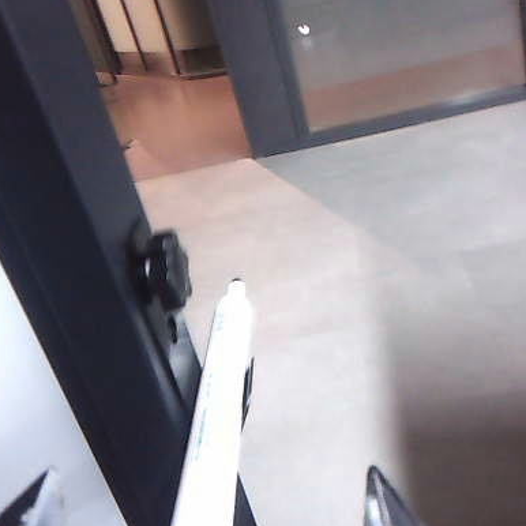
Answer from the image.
The distance between the lens and the black knob near [164, 269] is 0.176 metres.
The arm's lateral step to align the jaws with the black knob near [164, 269] is 0.024 metres left.
The fingertips would draw level with the marker pen near [220, 372] after a forward move of 0.087 metres.
